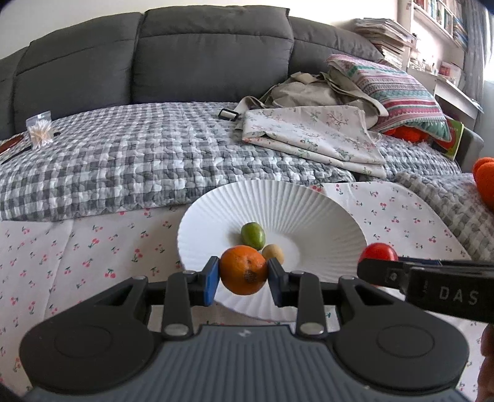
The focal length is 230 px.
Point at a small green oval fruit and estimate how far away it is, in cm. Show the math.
Location: (252, 235)
Opposite edges: (241, 236), (265, 236)
Size in the image = 265 - 241 = 24 px
Real size ≈ 2.8 cm
Distance = focal length × real size / size in the image = 230 × 2.8 / 24 = 26.8 cm
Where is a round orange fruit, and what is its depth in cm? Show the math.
Location: (243, 270)
Opposite edges: (243, 245), (243, 295)
Size in the image = 295 - 245 = 50 px
Real size ≈ 3.1 cm
Distance = focal length × real size / size in the image = 230 × 3.1 / 50 = 14.3 cm
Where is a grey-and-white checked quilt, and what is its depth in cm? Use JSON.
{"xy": [123, 161], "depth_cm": 32.6}
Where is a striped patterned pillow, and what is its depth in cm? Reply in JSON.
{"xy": [398, 90], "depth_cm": 50.3}
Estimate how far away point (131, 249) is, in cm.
26.2
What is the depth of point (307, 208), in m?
0.311
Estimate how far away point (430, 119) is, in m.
0.469
